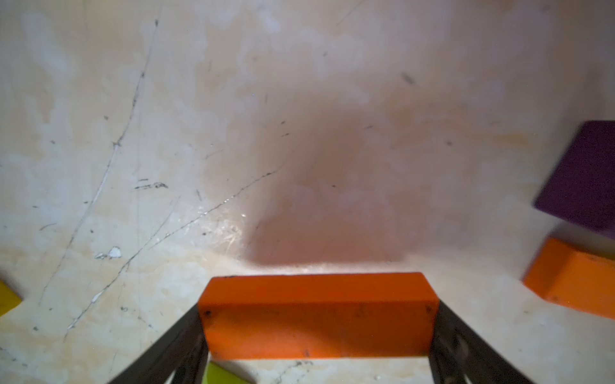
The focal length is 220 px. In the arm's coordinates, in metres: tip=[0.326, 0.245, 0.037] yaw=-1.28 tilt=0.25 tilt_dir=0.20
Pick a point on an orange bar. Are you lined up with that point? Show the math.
Orange bar: at (317, 316)
Spot straight below the gripper: (309, 313)
Error right in the picture ≈ 0.003 m
Error up in the picture ≈ 0.007 m
Picture right, in the arm's axes = (cos(yaw), sin(yaw)) = (cos(-1.28), sin(-1.28)) = (0.287, -0.958)
Picture up, in the arm's axes = (-sin(yaw), cos(yaw)) = (0.958, 0.287)
Move = error right × picture right + error up × picture up = 0.003 × (0.287, -0.958) + 0.007 × (0.958, 0.287) = (0.008, -0.001) m
New position = tip + move = (0.326, 0.245) + (0.008, -0.001) = (0.334, 0.244) m
Length of the move = √(0.008² + (-0.001)²) = 0.008 m
Lined up (within 0.02 m)? 0.008 < 0.02, so yes
